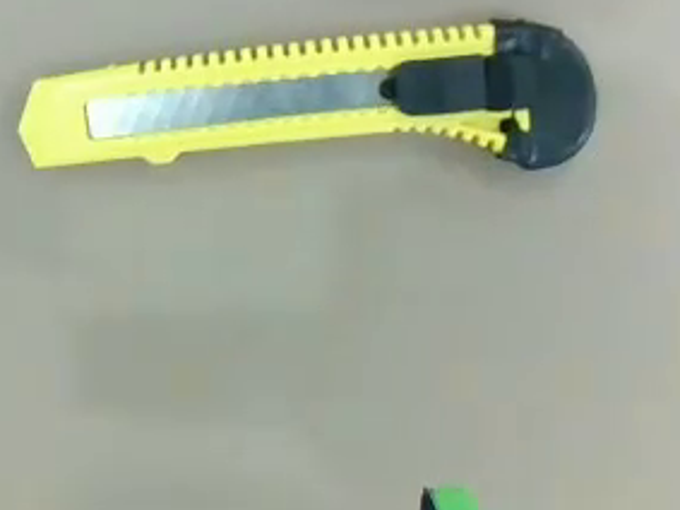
* **camera depth of point x=669, y=27:** 22.7 centimeters
* **point x=272, y=179 distance to camera:** 22.7 centimeters
* **depth of point x=231, y=114:** 21.7 centimeters
* **estimated depth of point x=318, y=292:** 23.8 centimeters
* **point x=561, y=475 depth from viewpoint:** 26.5 centimeters
* **range to point x=263, y=203:** 22.9 centimeters
* **range to point x=195, y=162:** 22.4 centimeters
